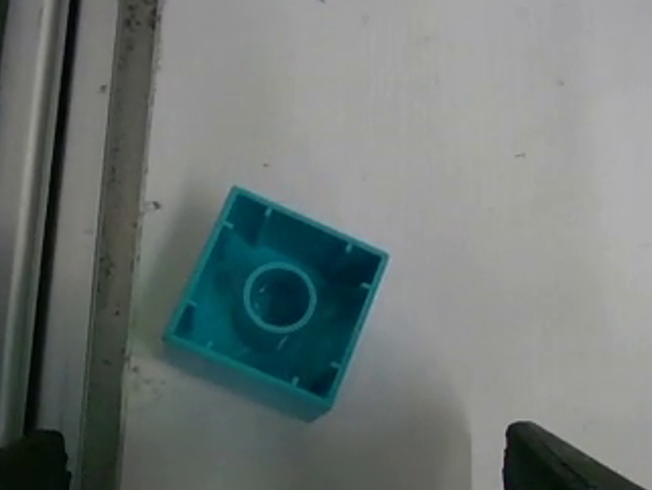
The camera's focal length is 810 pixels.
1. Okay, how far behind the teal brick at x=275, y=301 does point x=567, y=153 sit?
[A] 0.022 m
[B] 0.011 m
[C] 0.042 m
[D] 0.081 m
[C] 0.042 m
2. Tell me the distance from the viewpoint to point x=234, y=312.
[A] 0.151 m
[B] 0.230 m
[A] 0.151 m
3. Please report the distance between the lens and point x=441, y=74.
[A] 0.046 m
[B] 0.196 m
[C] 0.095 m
[B] 0.196 m
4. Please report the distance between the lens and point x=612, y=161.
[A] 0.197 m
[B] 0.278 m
[A] 0.197 m
